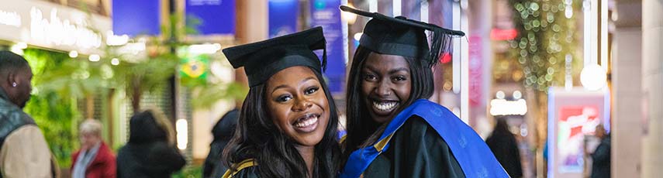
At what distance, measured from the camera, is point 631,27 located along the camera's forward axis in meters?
9.38

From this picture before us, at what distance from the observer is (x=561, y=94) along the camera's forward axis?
1036 cm

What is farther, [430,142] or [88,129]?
[88,129]

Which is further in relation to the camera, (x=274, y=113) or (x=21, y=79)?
(x=21, y=79)

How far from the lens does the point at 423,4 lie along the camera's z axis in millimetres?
19234

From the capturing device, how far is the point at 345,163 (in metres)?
3.18

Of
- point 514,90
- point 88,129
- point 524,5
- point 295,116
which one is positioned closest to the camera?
point 295,116

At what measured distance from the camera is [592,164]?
10.1m

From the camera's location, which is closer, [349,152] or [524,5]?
[349,152]

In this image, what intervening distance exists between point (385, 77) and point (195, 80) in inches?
259

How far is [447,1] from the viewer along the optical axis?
22.2m

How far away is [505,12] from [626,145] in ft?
102

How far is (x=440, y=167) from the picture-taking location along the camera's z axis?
10.0 ft

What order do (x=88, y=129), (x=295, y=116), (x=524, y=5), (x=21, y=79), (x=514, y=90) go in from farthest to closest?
(x=514, y=90)
(x=524, y=5)
(x=88, y=129)
(x=21, y=79)
(x=295, y=116)

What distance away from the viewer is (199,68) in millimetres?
9570

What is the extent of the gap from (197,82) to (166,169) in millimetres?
3121

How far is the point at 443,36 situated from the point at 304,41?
25.9 inches

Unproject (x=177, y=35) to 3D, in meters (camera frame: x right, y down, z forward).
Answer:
(-1.61, -0.56, 9.20)

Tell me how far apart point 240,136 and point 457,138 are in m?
0.76

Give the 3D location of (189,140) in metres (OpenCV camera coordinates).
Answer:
(-2.56, 0.93, 15.89)

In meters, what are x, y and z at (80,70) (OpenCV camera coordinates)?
(-2.56, -0.19, 8.96)

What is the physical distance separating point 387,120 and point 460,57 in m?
19.2

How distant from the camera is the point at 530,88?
850 inches
